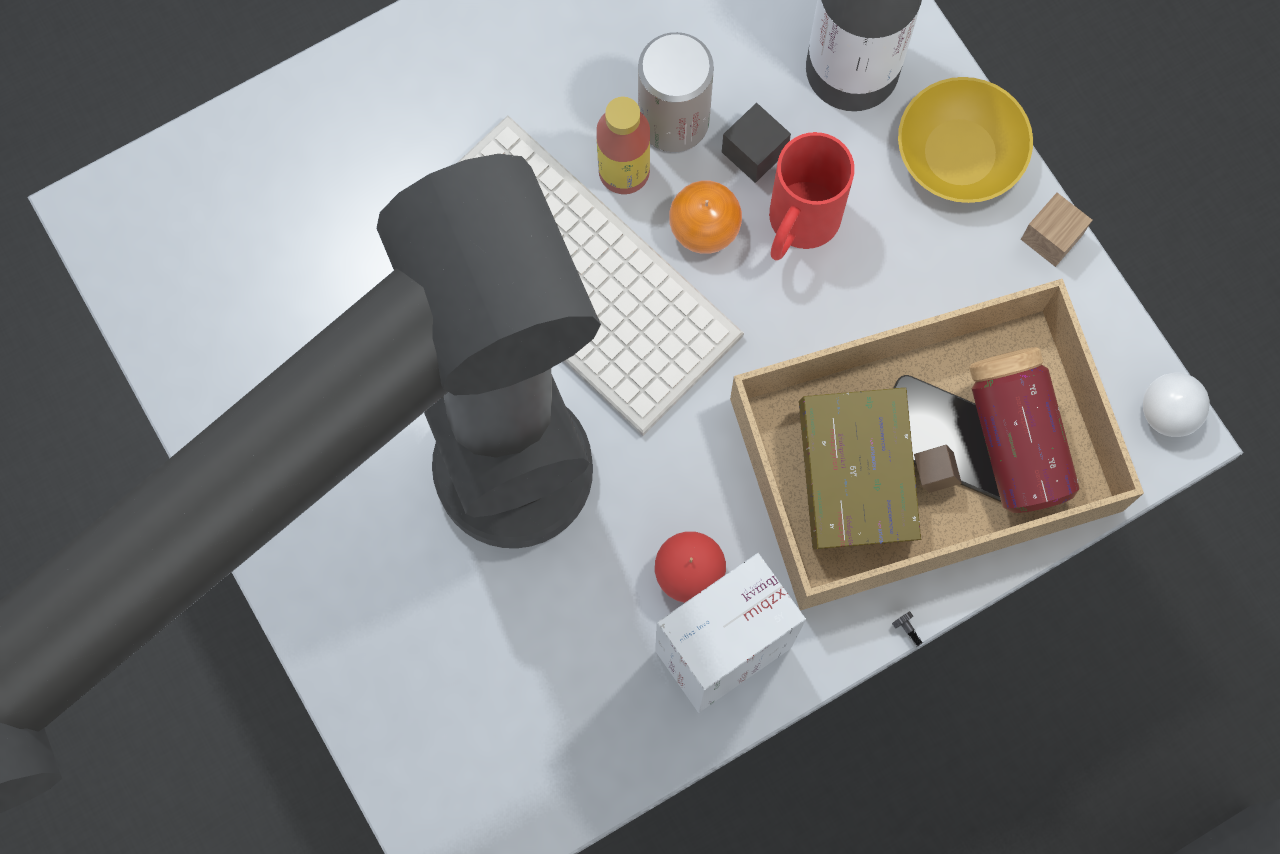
The camera is separated from point column 435, row 470 by 1.72 m.
The camera is separated from the bolt at column 908, row 627 by 1.70 m.
The camera is separated from the box at column 859, row 468 by 1.68 m.
The camera is separated from the cube at column 937, row 468 by 1.70 m.
